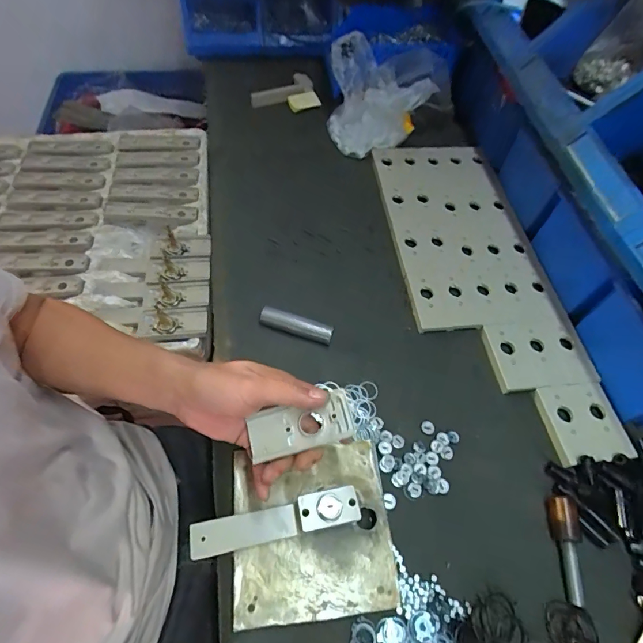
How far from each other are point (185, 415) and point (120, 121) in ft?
3.693

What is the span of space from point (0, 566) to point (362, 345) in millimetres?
397

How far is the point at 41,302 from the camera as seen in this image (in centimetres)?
43.6

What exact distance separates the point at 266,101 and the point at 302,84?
0.264 feet

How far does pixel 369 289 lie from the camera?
57.6 cm

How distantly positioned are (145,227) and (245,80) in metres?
0.347

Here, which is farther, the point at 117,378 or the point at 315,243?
the point at 315,243

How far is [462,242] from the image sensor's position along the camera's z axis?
2.032 feet

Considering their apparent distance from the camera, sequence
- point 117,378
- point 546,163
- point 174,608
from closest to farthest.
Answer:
point 117,378 → point 174,608 → point 546,163

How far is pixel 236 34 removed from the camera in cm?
84.7

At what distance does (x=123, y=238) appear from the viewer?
692 mm

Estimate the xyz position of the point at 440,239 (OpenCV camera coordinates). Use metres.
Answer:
(0.183, -0.126, 0.614)

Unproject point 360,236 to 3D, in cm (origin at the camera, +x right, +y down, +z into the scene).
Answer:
(6.0, -13.0, 60.9)

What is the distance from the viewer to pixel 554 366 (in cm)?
51.4

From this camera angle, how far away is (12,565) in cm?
26.3

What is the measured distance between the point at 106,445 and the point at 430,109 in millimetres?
761

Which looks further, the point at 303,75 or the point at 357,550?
the point at 303,75

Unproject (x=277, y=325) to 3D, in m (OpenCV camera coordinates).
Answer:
(-0.056, 0.005, 0.509)

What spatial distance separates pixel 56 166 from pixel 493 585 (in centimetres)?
94.3

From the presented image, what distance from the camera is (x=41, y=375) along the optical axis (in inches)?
16.40

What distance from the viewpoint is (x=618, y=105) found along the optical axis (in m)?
0.450

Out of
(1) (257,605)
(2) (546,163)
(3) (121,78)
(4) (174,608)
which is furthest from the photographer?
(3) (121,78)

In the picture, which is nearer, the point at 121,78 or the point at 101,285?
the point at 101,285
